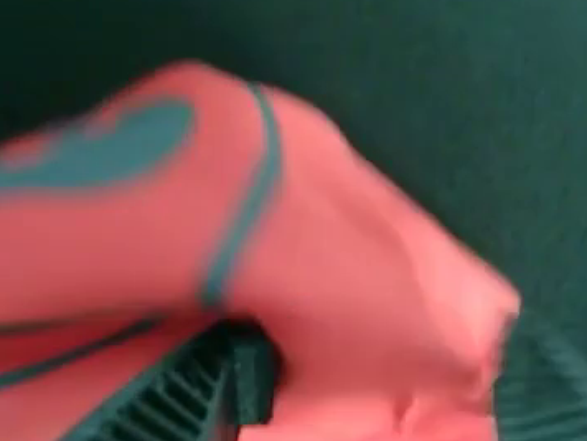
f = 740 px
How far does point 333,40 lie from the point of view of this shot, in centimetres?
24.7

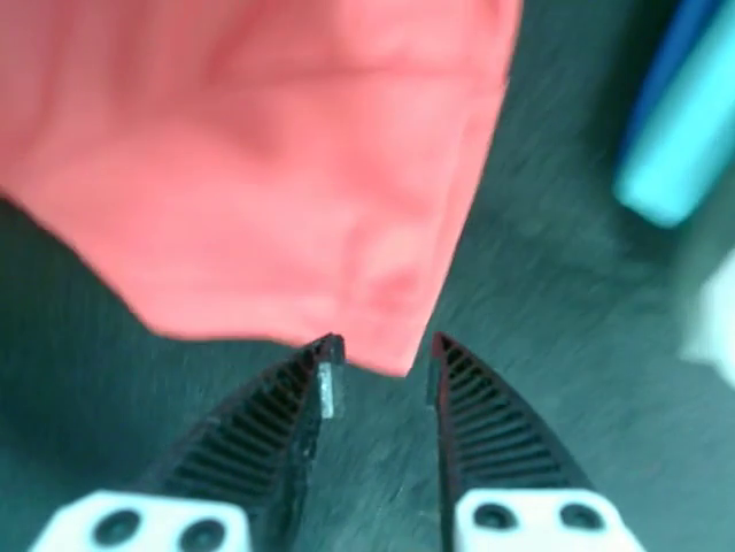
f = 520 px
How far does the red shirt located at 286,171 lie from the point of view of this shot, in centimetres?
17.7

